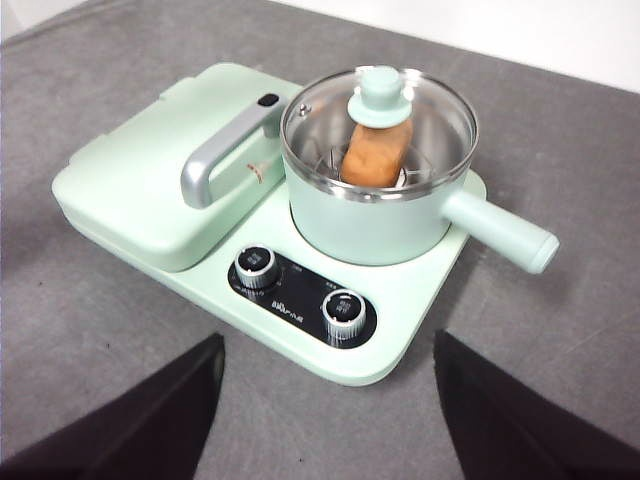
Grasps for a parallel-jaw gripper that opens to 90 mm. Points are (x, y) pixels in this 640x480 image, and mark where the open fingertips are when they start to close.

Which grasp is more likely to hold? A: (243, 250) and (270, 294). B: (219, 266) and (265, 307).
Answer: A

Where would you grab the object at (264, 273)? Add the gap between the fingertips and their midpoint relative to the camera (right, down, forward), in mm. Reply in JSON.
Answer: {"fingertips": [[231, 260], [283, 282]], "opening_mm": 50, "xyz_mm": [-59, 27, 374]}

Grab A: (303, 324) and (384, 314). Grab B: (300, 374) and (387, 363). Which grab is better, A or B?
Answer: A

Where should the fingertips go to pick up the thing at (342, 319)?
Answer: [[310, 315], [379, 318]]

